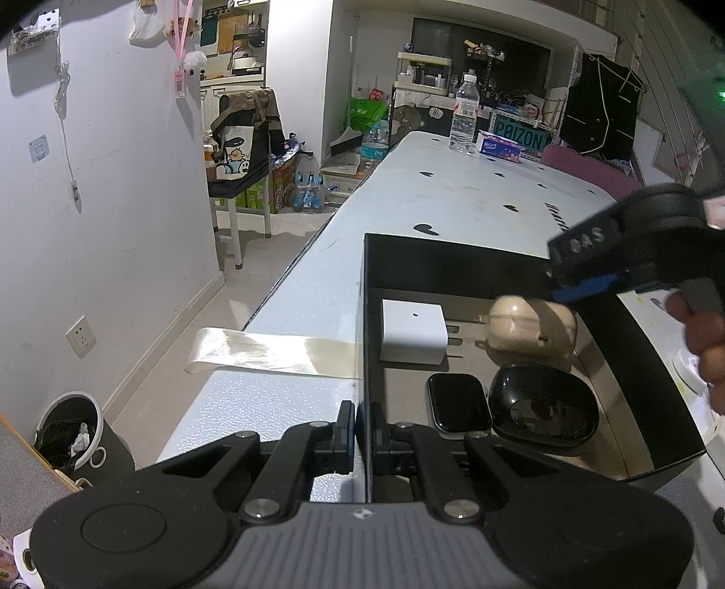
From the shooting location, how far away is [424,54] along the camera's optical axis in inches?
59.12

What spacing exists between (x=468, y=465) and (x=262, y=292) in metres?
1.442

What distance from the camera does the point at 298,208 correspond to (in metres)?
2.080

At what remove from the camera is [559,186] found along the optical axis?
71.0 cm

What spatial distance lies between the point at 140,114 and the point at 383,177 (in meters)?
0.786

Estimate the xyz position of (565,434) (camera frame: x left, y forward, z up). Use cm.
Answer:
(-12.2, 16.9, -6.2)

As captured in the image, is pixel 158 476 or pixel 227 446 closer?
pixel 158 476

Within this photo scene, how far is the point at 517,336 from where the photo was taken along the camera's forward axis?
21.2 cm

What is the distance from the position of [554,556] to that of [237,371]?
19.8 cm

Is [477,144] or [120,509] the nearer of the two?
[120,509]

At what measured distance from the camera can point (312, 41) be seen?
4.671ft

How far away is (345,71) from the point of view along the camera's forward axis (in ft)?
5.741

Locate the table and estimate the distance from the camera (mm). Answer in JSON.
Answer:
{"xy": [453, 199], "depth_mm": 483}

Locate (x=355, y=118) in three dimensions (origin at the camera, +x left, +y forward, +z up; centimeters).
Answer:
(4.5, 195.4, 142.8)

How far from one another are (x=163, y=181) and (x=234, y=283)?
25.19 inches

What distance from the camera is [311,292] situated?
27.5 cm

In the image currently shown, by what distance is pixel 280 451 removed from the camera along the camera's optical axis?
0.273 ft

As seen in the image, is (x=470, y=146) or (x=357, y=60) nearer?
(x=470, y=146)
